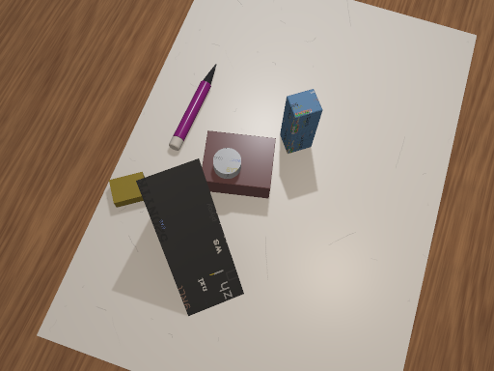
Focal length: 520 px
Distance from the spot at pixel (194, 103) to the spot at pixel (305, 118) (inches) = 6
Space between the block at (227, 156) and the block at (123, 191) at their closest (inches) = 2
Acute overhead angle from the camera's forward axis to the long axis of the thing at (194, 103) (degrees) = 19
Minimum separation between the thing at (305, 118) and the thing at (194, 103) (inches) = 4
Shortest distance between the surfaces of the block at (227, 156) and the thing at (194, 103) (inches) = 1
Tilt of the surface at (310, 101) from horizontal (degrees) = 0
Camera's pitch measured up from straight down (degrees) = 21
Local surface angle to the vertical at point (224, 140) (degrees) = 90
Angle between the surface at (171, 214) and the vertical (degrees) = 50
